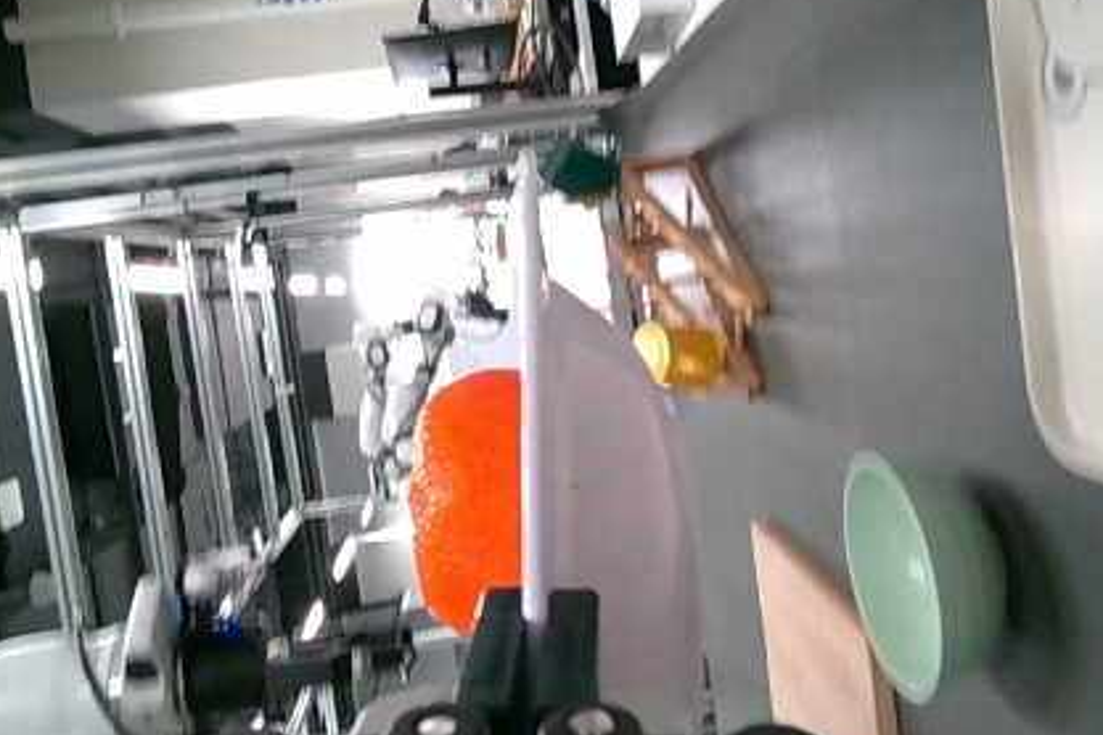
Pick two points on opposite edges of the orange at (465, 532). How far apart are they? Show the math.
Actual span: about 5.7 cm
Opposite edges: (465, 376), (465, 633)
Span in pixels = 633 - 376 = 257 px
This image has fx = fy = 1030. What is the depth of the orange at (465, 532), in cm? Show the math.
Distance = focal length * actual span / span in pixels = 1030 * 5.7 / 257 = 22.8 cm
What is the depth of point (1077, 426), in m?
0.459
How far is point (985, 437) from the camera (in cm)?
56.0
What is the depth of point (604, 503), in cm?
18.0
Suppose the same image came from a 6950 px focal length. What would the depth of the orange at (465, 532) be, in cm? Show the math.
Distance = focal length * actual span / span in pixels = 6950 * 5.7 / 257 = 154.1 cm
